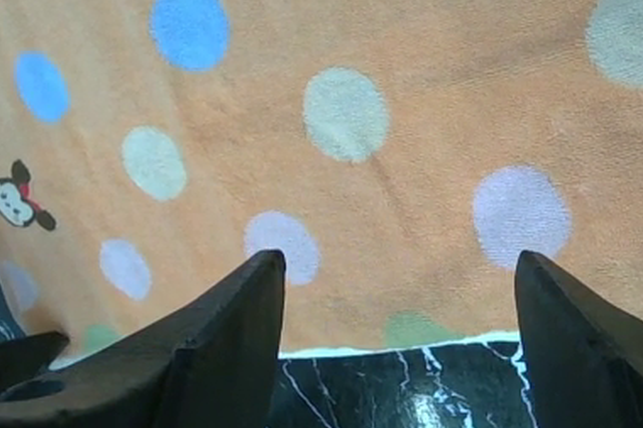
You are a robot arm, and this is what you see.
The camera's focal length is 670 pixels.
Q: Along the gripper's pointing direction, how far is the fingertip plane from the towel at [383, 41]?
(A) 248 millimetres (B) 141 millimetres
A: B
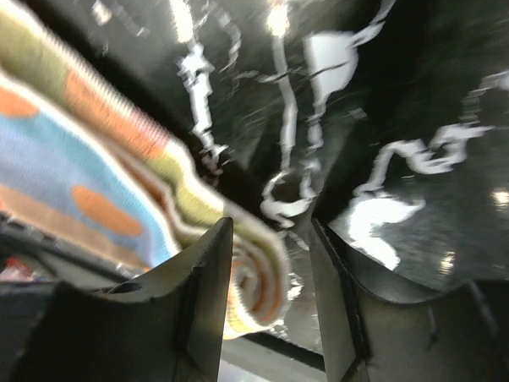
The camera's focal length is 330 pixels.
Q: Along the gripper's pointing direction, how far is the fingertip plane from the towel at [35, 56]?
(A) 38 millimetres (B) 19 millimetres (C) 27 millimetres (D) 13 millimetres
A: A
